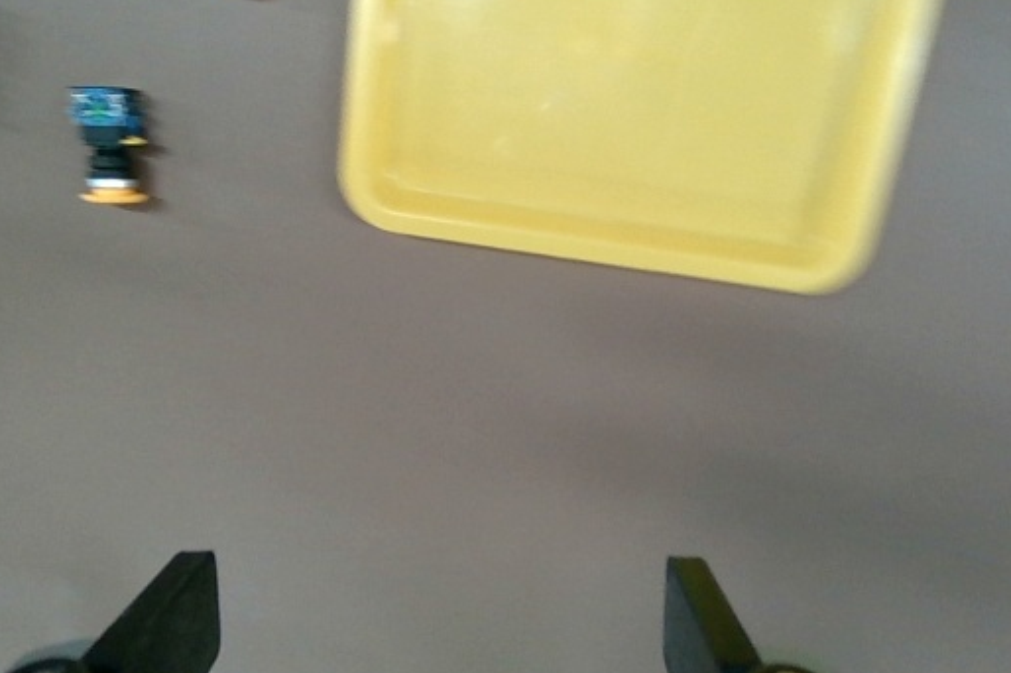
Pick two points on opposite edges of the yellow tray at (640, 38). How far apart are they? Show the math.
Actual size ≈ 34.5 cm
Edges: (350, 19), (921, 63)
Apparent size = √((921 − 350)² + (63 − 19)²) = 573 px
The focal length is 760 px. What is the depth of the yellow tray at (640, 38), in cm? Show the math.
Distance from the camera = focal length × actual size ÷ apparent size = 760 × 34.5 ÷ 573 = 45.8 cm
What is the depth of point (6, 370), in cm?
57.0
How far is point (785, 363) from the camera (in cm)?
52.0
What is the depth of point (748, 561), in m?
0.560
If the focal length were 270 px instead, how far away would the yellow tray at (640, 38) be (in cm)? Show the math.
Distance from the camera = focal length × actual size ÷ apparent size = 270 × 34.5 ÷ 573 = 16.3 cm
